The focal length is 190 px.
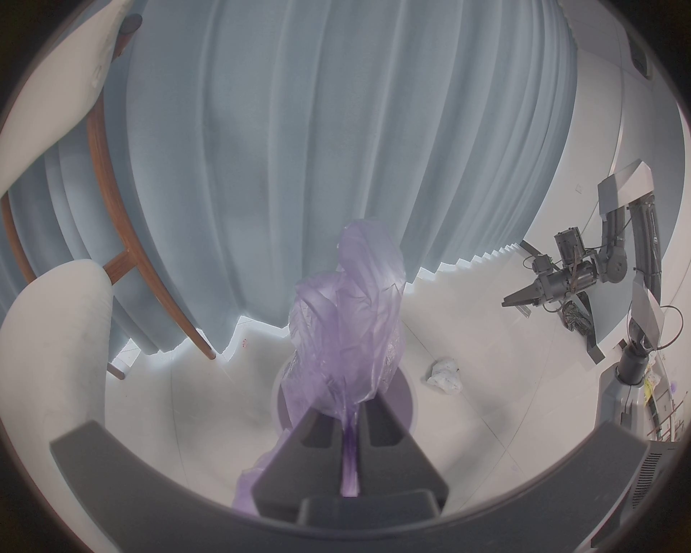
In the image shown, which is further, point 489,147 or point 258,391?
point 489,147

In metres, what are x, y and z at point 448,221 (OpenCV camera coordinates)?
(0.443, -0.236, 0.721)

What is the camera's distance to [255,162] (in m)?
0.27

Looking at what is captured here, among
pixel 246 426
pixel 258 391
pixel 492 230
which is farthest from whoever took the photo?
pixel 492 230

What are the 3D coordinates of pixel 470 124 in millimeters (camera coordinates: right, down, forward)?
(372, -451, 389)

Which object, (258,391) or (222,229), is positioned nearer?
(222,229)

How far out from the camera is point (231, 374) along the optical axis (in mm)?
433

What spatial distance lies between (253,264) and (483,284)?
3.867ft

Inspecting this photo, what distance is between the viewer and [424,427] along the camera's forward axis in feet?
1.31

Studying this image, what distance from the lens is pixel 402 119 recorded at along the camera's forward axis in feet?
1.17

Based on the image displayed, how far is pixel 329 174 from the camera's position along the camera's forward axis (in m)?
0.38

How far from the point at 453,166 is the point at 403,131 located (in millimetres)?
230

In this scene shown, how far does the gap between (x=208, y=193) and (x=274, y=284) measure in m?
0.25

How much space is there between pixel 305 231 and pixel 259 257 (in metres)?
0.15

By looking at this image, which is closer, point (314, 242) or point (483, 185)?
point (314, 242)

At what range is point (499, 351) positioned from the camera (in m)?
0.61

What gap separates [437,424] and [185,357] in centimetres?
76.0

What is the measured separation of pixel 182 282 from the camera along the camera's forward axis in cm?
28.4

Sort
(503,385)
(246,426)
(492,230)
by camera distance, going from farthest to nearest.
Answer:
(492,230) → (503,385) → (246,426)

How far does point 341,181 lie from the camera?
38.2cm

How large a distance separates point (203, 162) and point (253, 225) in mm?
160

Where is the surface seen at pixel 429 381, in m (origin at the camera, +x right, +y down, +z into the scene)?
(0.253, 0.319, 0.491)

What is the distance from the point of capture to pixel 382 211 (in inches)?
20.23
